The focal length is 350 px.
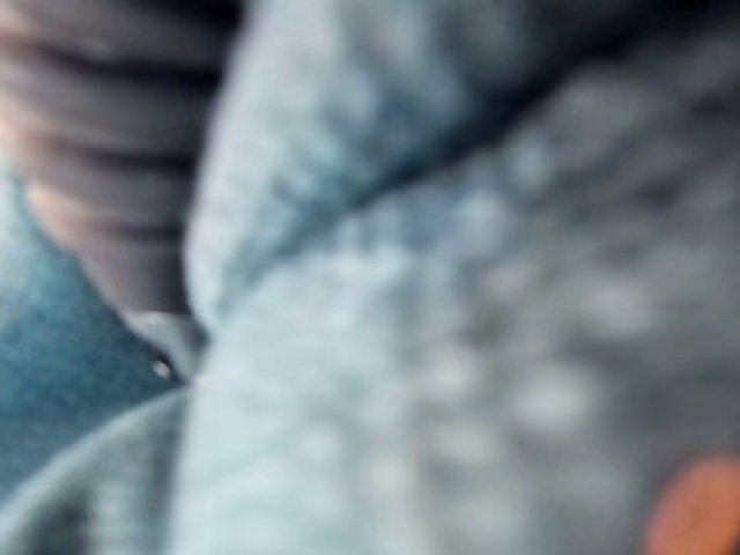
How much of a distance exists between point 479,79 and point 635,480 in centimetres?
8.1

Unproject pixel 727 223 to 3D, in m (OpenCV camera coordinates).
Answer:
(0.065, -0.012, 0.060)

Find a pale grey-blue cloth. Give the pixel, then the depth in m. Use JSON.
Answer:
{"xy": [464, 324], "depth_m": 0.069}

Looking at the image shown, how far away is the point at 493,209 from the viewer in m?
0.078

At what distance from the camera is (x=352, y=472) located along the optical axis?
63 millimetres

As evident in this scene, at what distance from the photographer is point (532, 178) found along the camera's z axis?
0.079m

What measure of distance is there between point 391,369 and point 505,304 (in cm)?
2.6

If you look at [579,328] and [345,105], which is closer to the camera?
[579,328]

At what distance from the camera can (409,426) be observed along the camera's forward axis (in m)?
0.063

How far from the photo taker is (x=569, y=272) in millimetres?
66

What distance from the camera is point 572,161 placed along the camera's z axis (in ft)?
0.252

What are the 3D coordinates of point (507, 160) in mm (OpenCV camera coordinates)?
(35, -31, 83)

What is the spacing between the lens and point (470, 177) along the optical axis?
0.085 m

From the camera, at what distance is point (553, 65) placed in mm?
78

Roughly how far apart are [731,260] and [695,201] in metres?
0.013

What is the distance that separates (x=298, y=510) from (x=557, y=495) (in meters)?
0.043
